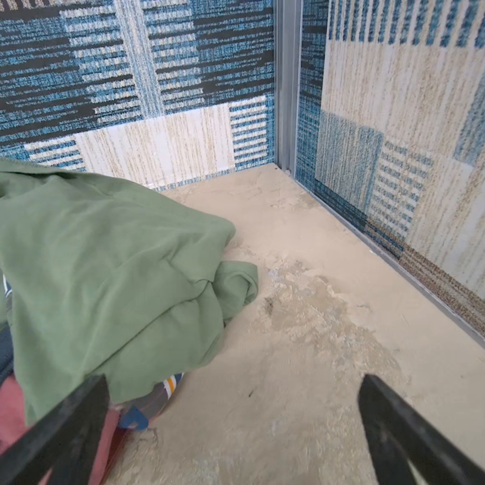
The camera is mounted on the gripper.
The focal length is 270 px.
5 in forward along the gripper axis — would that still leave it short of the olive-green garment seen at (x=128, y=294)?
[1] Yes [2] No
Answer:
[2]
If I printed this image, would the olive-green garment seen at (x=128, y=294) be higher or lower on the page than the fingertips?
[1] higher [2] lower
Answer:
[1]
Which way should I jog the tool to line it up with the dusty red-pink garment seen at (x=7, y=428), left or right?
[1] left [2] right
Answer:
[1]
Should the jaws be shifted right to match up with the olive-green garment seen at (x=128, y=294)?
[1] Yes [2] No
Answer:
[2]
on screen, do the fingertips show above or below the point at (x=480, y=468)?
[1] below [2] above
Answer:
[2]
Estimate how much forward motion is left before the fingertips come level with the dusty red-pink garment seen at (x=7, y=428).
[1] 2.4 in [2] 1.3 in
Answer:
[2]
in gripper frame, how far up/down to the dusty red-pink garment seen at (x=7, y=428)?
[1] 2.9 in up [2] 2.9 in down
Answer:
[2]
